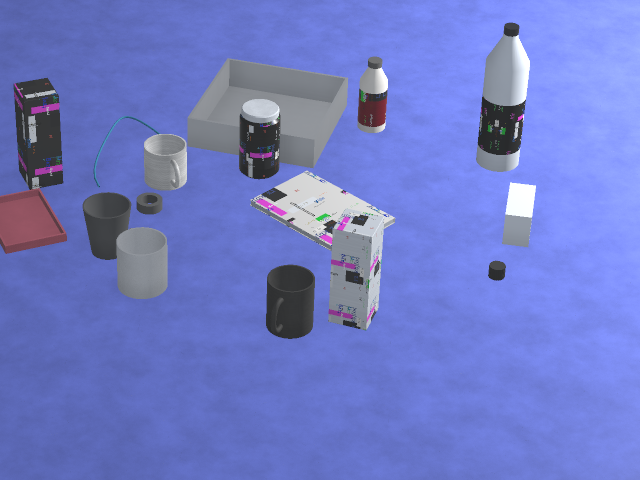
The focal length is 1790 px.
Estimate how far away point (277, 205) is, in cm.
351.5
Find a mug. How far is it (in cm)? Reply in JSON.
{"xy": [290, 301], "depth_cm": 313.3}
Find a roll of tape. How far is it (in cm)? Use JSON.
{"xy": [149, 199], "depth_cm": 352.3}
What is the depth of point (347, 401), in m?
3.04
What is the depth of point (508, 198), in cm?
346.3
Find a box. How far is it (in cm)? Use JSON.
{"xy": [38, 133], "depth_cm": 348.9}
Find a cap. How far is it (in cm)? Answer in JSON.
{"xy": [497, 270], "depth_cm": 333.8}
